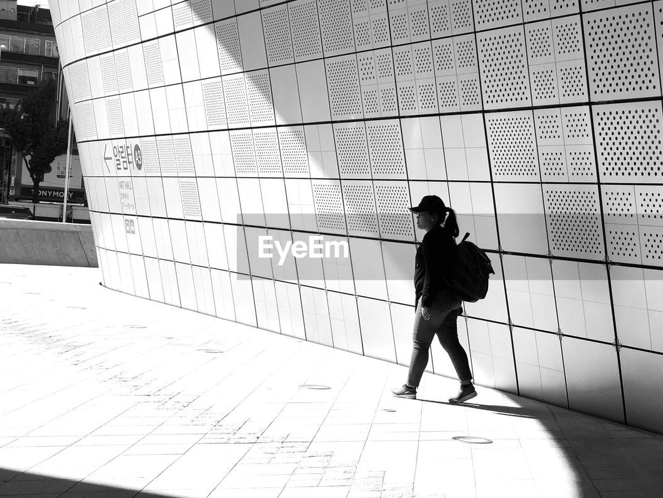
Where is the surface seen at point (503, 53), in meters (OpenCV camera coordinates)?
(1.60, -1.81, 7.09)

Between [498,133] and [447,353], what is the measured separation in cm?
232

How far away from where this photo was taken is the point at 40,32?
64.9 meters

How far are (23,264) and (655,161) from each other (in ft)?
61.9

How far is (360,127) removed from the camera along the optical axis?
9067 mm

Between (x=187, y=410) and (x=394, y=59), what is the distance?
4264 millimetres

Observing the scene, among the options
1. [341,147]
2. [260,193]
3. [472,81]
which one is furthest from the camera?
[260,193]

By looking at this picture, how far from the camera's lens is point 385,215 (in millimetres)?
9045

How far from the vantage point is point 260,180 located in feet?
36.3

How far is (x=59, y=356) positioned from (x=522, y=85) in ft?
20.7

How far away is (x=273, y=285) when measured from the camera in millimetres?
11372

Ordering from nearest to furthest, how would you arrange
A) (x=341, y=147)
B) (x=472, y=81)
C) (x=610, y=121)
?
1. (x=610, y=121)
2. (x=472, y=81)
3. (x=341, y=147)

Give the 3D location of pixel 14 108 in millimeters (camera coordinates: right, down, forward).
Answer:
(-23704, -10487, 58249)

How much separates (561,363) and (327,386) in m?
2.49

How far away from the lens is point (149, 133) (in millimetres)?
13732

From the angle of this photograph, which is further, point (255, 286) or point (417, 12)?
point (255, 286)

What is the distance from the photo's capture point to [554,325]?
7.14 meters

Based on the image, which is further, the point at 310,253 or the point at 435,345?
the point at 310,253

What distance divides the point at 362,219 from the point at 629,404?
13.1 ft

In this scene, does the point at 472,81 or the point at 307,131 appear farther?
the point at 307,131

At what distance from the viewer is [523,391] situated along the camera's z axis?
765 centimetres

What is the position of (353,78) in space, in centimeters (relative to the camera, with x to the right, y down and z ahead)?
(26, -199, 899)

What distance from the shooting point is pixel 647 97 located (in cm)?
595
